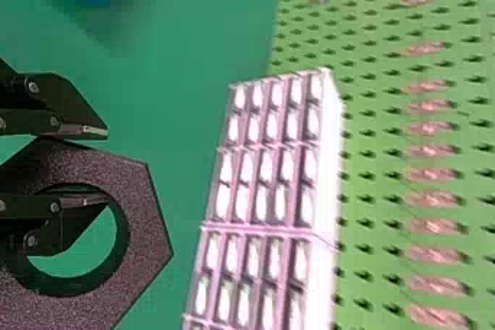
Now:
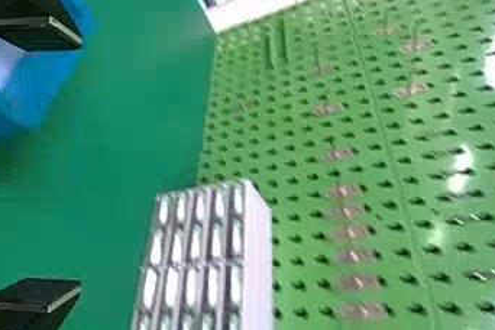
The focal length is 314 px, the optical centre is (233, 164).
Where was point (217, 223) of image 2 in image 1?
[294, 108]
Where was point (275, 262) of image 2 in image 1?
[344, 154]
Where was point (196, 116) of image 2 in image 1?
[268, 11]
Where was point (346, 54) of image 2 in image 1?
out of view
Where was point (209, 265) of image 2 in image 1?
[284, 146]
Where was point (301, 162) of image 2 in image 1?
[381, 58]
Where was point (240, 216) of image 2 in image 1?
[318, 101]
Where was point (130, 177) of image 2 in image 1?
[210, 61]
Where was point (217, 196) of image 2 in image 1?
[294, 83]
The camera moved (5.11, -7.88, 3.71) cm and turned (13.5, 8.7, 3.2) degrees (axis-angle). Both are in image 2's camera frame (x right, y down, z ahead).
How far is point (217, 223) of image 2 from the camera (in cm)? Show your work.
Match in image 1: (294, 108)
Lens distortion: small
Corrected for the turn = (294, 108) rotated by (-13.5, -8.7, -3.2) degrees = (244, 181)
Parallax in y = 181 − 223 = -42 px
Pixels from centre = 181 − 164 = 17 px
Depth = (focal length × move down − pixels from centre × move ahead) ÷ parallax = (314 × (-7.88) − 17 × 3.71) ÷ (-42) = (-2474.32 − 63.07) ÷ (-42) = -2537.39 ÷ (-42) = 60.4 cm
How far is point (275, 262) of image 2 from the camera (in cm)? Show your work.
Match in image 1: (344, 154)
Lens distortion: small
Corrected for the turn = (344, 154) rotated by (-13.5, -8.7, -3.2) degrees = (295, 223)
Parallax in y = 223 − 262 = -39 px
Pixels from centre = 223 − 164 = 59 px
Depth = (focal length × move down − pixels from centre × move ahead) ÷ parallax = (314 × (-7.88) − 59 × 3.71) ÷ (-39) = (-2474.32 − 218.89) ÷ (-39) = -2693.21 ÷ (-39) = 69.1 cm
